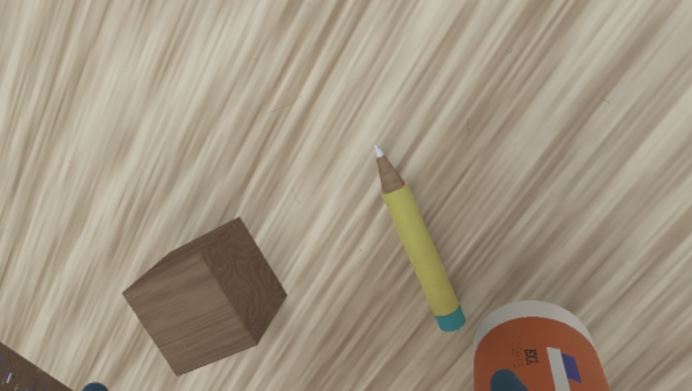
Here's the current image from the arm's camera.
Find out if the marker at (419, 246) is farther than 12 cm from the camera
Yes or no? Yes
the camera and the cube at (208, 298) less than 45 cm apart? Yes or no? Yes
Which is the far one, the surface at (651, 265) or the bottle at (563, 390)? The surface at (651, 265)
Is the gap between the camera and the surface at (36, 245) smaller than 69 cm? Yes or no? Yes
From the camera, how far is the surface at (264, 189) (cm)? 28.5 cm
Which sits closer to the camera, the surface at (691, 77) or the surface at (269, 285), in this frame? The surface at (691, 77)
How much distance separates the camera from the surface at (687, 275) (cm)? 25.8 cm
